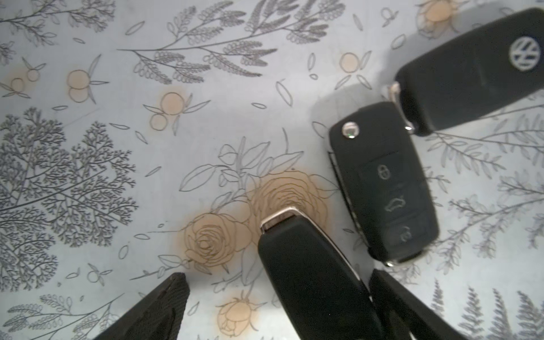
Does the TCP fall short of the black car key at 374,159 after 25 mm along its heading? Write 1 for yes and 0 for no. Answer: 0
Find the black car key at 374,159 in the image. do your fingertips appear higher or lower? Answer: lower
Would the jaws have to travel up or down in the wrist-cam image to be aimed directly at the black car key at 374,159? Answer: up
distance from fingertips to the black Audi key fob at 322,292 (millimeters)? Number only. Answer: 25
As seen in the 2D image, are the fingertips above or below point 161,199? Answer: below
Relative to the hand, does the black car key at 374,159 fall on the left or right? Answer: right
